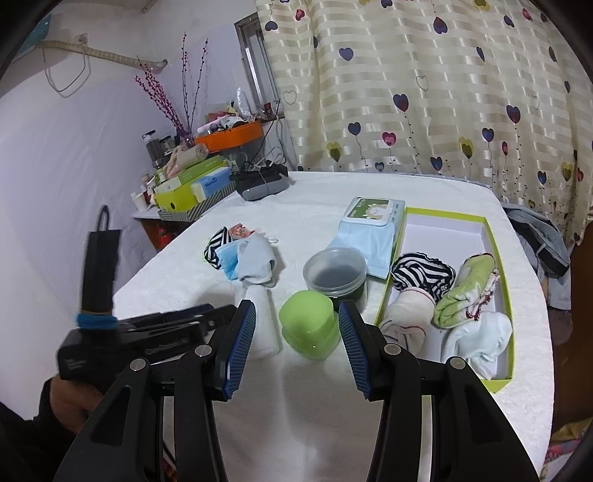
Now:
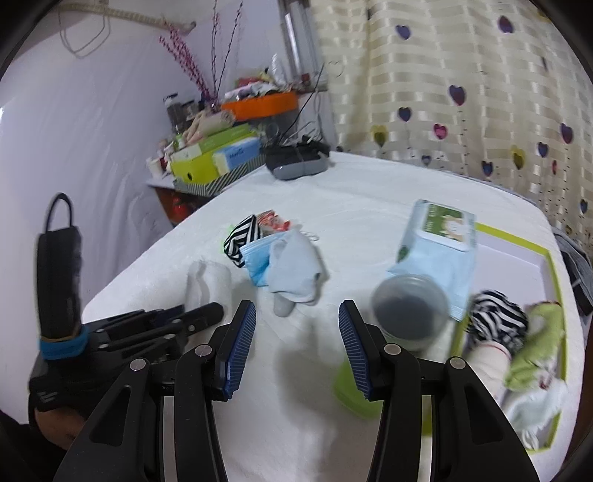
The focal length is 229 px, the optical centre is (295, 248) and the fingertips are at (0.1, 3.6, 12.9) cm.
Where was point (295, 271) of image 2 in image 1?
[256, 260]
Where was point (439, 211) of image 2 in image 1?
[366, 202]
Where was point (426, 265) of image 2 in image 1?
[351, 241]
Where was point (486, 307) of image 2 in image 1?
[408, 265]
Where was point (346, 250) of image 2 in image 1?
[299, 246]
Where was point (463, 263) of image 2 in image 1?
[382, 235]
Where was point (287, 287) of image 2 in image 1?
[250, 272]
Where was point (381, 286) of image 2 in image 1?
[311, 259]
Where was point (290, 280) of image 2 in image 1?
[252, 267]
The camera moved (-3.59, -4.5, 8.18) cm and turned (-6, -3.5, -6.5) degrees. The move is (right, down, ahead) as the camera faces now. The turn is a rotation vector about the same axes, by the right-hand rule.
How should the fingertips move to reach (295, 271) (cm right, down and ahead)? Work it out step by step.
Match in image 1: (256, 260)
Lens distortion: small
With the camera's turn undone = (256, 260) rotated by (6, 3.5, 6.5) degrees = (270, 232)
Shift in y = 232 - 271 = -39 px
Pixels from centre = 232 - 248 = -16 px
Depth = (focal length * move down - pixels from centre * move ahead) / shift = (229 * (-4.5) - (-16) * 8.18) / (-39) = (-1030.5 - (-130.88)) / (-39) = -899.62 / (-39) = 23.1 cm
Right of the camera = (x - centre x) * depth / focal length = (295 - 295) * 23.1 / 229 = 0.0 cm
Down from the camera = (y - centre y) * depth / focal length = (271 - 248) * 23.1 / 229 = 2.3 cm
From the fingertips = (right, down, depth) - fingertips = (0.0, 2.3, 23.1) - (0.1, 3.6, 12.9) = (-0.1, -1.3, 10.2) cm
Between the fingers? no
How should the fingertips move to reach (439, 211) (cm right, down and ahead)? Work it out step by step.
Match in image 1: (366, 202)
Lens distortion: too large to triangulate
Depth by eye ~ 23.3 cm
Right of the camera ~ 17.3 cm
Down from the camera ~ -4.4 cm
From the fingertips = (right, down, depth) - fingertips = (17.3, -4.4, 23.3) - (0.1, 3.6, 12.9) = (17.2, -8.0, 10.4) cm
Between the fingers? no
